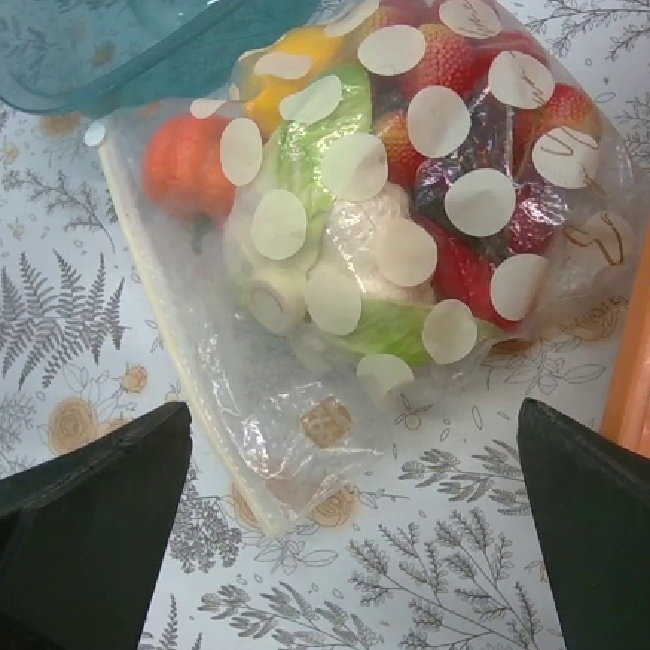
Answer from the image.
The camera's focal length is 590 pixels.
**Question:** If the teal bowl at (92,45) were dragged vertically to the bottom of the photo, would the bottom-right quarter contain it?
**Answer:** No.

**Question:** If a perception system reported the orange pumpkin's side relative to the gripper in the camera view without error, which side would it report, left or right?
**Answer:** Left.

